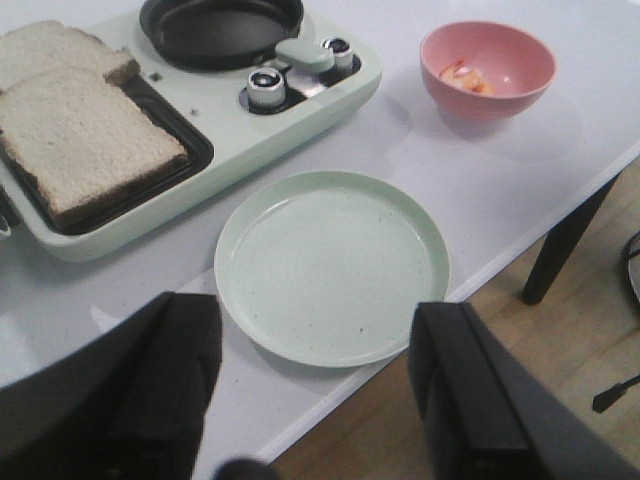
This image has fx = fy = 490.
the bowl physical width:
13.1cm
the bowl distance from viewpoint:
53.5cm
